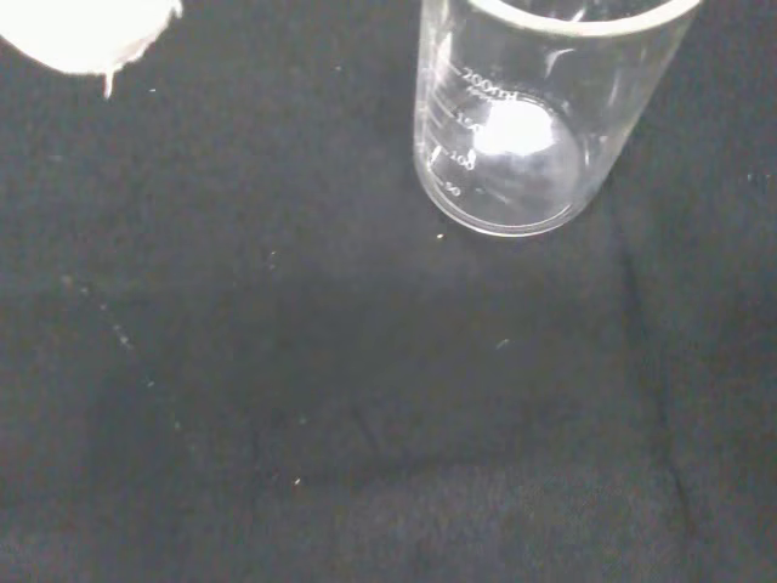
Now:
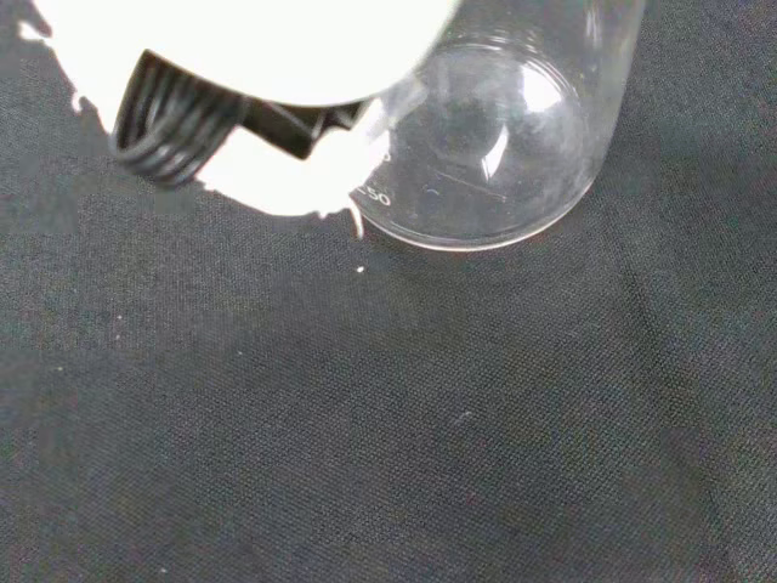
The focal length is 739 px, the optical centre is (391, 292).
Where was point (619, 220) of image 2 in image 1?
[624, 217]
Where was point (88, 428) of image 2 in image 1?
[255, 326]
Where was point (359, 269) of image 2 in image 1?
[439, 235]
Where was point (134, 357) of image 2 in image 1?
[284, 282]
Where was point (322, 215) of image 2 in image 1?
moved
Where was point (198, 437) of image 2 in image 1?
[328, 339]
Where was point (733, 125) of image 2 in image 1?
[714, 155]
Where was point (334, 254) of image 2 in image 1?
[422, 224]
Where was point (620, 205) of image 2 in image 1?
[626, 207]
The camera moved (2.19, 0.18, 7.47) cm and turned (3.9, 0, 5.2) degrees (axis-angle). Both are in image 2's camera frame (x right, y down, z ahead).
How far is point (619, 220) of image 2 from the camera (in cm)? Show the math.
In image 1: (624, 217)
Lens distortion: small
Corrected for the turn = (624, 217) rotated by (-3.9, 0, -5.2) degrees = (617, 247)
Shift in y = 247 - 220 = 27 px
Pixels from centre = 247 - 292 = -45 px
Depth = (focal length · move down - pixels from centre · move ahead) / shift = (739 · 0.18 - (-45) · 7.47) / 27 = (133.02 - (-336.15)) / 27 = 469.17 / 27 = 17.4 cm
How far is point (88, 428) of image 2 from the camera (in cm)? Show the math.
In image 1: (255, 326)
Lens distortion: small
Corrected for the turn = (255, 326) rotated by (-3.9, 0, -5.2) degrees = (260, 389)
Shift in x = 260 - 88 = 172 px
Pixels from centre = 260 - 391 = -131 px
Depth = (focal length · move right - pixels from centre · move ahead) / shift = (739 · 2.19 - (-131) · 7.47) / 172 = (1618.41 - (-978.57)) / 172 = 2596.98 / 172 = 15.1 cm
